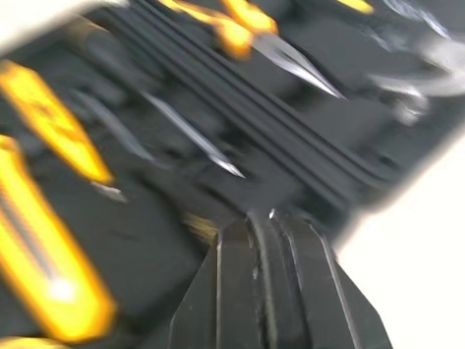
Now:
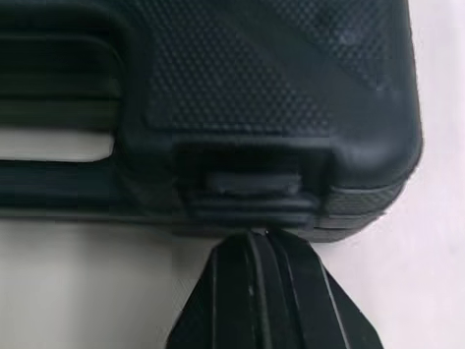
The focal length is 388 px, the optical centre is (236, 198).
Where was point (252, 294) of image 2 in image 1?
on the gripper
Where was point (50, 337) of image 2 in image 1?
out of view
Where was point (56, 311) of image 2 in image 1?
out of view
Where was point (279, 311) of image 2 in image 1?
on the gripper
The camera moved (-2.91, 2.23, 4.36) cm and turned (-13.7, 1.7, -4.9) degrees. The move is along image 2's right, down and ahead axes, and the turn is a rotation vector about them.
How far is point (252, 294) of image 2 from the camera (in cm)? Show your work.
In image 1: it moves with the camera, so can't triangulate
Depth by eye ≈ 6.5 cm
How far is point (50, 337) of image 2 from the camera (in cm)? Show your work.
In image 1: out of view, so can't triangulate
Depth by eye ≈ 12.5 cm
